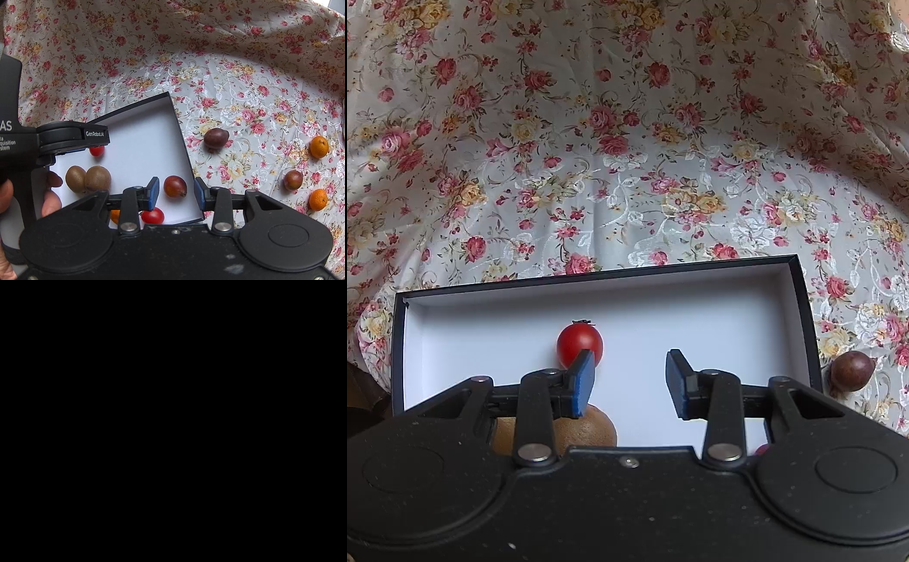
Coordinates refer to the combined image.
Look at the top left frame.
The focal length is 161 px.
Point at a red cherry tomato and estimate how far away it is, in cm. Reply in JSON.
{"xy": [97, 151], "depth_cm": 28.0}
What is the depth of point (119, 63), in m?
0.364
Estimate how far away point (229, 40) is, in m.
0.302
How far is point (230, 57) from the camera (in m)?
0.327
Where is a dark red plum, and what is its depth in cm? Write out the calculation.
Position in the image: (175, 186)
Edge pixels: (163, 186), (187, 186)
Size in pixels = 187 - 163 = 24 px
True size ≈ 3.6 cm
Depth = focal length × true size / size in pixels = 161 × 3.6 / 24 = 24.2 cm
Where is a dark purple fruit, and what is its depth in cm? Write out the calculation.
Position in the image: (216, 137)
Edge pixels: (212, 148), (219, 128)
Size in pixels = √((219 - 212)² + (148 - 128)²) = 21 px
True size ≈ 3.4 cm
Depth = focal length × true size / size in pixels = 161 × 3.4 / 21 = 26.1 cm
